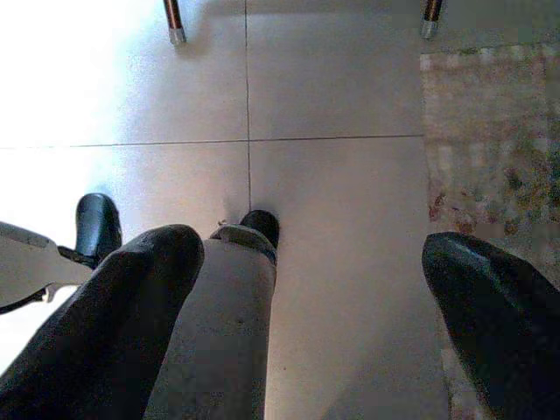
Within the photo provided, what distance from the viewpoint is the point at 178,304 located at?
0.09 m

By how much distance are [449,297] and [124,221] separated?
1.982ft

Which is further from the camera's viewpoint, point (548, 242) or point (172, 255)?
point (548, 242)

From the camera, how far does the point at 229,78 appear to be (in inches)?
23.55

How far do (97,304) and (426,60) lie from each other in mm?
665

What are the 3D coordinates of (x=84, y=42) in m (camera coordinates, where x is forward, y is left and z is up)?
(0.604, 0.338, 0.282)

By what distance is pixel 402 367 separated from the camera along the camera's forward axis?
2.008ft

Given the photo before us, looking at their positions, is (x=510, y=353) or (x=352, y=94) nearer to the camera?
(x=510, y=353)

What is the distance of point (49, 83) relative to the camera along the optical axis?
0.61 metres

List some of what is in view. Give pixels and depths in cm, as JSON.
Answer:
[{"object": "floor tiles", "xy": [341, 220], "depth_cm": 60.4}]

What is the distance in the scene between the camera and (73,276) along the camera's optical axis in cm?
45.1

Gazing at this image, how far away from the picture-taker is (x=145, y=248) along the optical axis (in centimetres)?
7.8

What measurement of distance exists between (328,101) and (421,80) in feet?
0.54

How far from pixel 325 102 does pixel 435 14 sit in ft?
0.72

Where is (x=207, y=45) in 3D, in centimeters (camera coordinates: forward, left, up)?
(59.8, 12.4, 27.4)

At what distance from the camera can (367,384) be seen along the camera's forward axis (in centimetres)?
61.2

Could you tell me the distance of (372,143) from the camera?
1.982 feet
